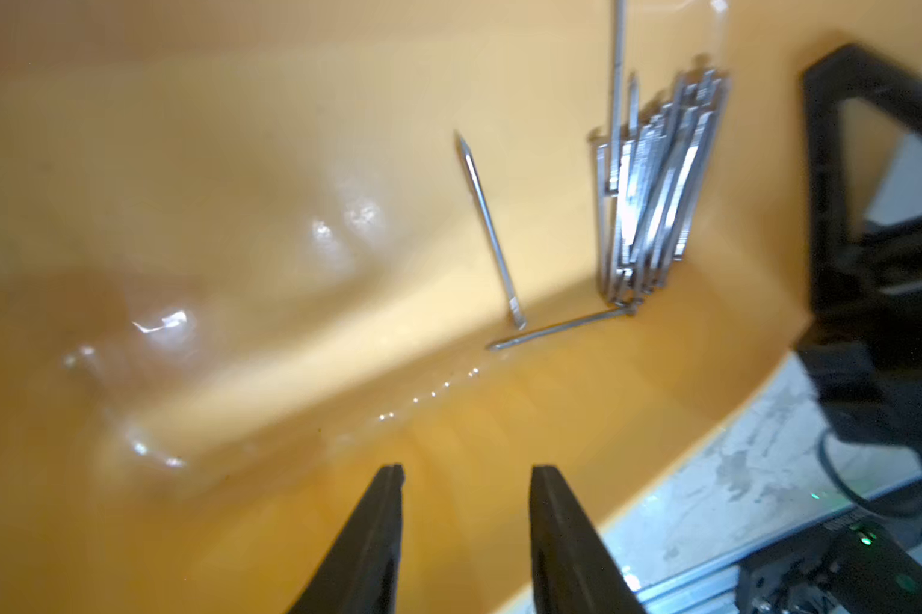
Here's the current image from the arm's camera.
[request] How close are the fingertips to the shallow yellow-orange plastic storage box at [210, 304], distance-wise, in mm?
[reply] The fingertips are 94 mm from the shallow yellow-orange plastic storage box at [210, 304].
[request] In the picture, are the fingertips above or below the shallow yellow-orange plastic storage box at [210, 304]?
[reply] In the picture, the fingertips are below the shallow yellow-orange plastic storage box at [210, 304].
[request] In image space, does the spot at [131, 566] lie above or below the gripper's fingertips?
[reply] The spot at [131, 566] appears below the gripper's fingertips in the picture.
